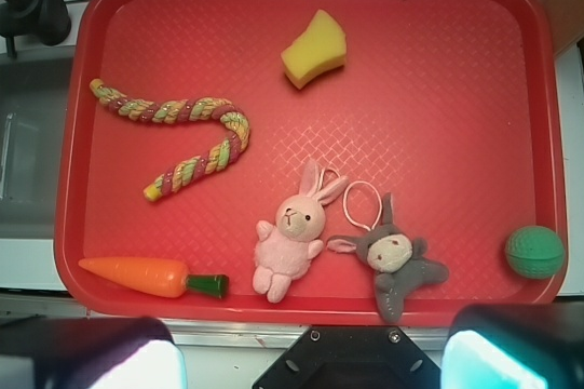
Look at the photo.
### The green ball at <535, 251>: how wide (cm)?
4.1

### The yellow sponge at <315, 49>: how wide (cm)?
3.8

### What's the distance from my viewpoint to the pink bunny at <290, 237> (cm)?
25.7

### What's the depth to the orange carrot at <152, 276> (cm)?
26.8

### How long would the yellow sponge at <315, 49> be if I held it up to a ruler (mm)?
59

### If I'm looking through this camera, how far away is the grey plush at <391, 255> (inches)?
9.7

